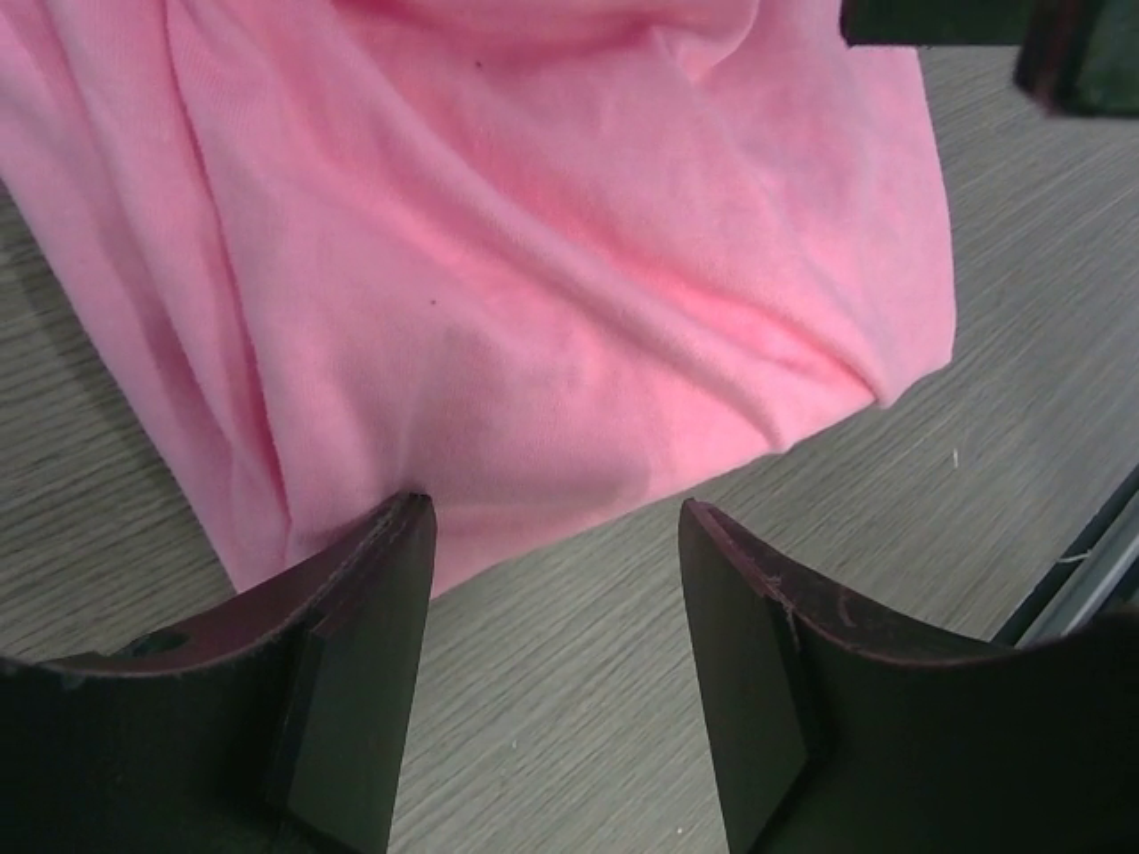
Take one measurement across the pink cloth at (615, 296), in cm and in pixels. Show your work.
Actual span ~ 21.2 cm
Edge pixels: (70, 296), (951, 296)
Apparent span = 951 - 70 = 881 px
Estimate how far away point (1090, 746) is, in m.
0.039
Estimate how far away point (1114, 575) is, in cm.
40.0
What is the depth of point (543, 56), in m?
0.136
